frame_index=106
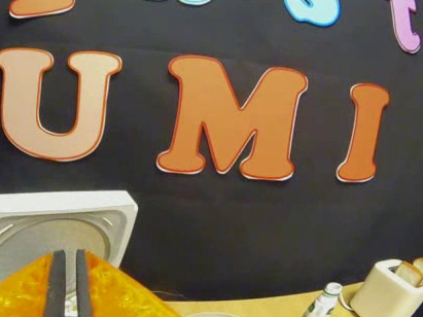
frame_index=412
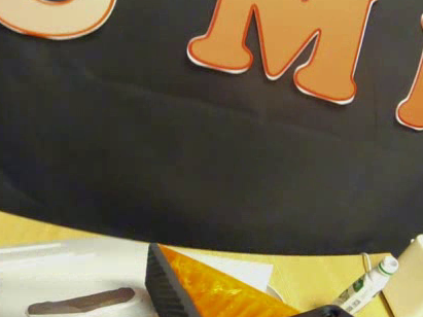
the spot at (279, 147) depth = 61.2 cm
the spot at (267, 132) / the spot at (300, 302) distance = 38.4 cm
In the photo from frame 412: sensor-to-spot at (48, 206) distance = 63.4 cm
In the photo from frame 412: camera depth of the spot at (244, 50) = 51.9 cm
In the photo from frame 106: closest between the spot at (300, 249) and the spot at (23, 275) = the spot at (23, 275)
